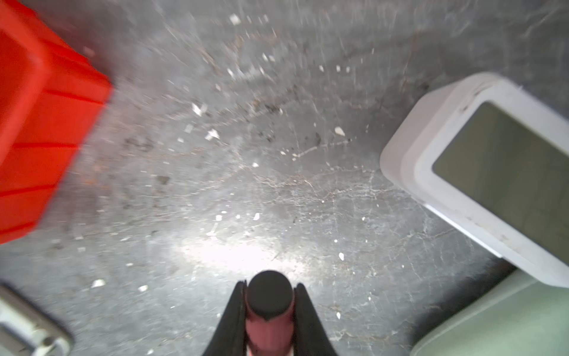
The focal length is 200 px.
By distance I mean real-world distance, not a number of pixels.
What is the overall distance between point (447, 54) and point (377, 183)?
4.13 inches

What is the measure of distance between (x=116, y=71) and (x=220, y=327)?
217mm

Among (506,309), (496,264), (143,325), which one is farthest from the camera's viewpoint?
(143,325)

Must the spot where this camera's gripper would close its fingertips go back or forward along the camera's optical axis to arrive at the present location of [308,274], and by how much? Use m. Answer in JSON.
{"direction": "forward", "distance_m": 0.094}

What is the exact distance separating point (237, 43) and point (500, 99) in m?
0.179

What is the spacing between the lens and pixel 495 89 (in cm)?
11.0

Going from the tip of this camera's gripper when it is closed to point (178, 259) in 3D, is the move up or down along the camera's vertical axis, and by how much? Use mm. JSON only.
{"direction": "down", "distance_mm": 26}

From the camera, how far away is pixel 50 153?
16.9 centimetres

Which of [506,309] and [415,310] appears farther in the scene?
[415,310]

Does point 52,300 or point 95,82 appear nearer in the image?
point 95,82

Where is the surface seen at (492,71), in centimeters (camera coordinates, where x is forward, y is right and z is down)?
(15.0, 16.7, -7.6)

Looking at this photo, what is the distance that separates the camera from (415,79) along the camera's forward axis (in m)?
0.157

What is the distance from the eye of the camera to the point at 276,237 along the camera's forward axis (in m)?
0.187

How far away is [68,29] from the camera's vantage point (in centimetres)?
17.9

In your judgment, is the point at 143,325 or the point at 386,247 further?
the point at 143,325

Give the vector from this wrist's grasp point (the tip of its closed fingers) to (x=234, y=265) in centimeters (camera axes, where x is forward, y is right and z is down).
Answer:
(10.1, -3.6, 3.0)

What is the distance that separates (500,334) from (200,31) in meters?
0.324

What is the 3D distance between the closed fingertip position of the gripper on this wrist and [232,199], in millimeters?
103

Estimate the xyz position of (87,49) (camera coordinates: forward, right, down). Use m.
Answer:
(0.181, -0.168, -0.110)

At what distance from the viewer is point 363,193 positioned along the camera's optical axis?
0.173 metres

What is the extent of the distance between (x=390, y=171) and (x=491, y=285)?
5.50 inches

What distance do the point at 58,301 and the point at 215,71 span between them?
11.61 inches

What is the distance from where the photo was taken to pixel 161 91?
0.179m

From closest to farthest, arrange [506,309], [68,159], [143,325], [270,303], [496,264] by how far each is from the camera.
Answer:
[270,303] < [506,309] < [496,264] < [68,159] < [143,325]

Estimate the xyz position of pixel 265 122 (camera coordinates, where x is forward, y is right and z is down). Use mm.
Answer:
(173, -6, -46)

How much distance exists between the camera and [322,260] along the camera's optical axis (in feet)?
0.607

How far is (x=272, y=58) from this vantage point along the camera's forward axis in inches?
6.52
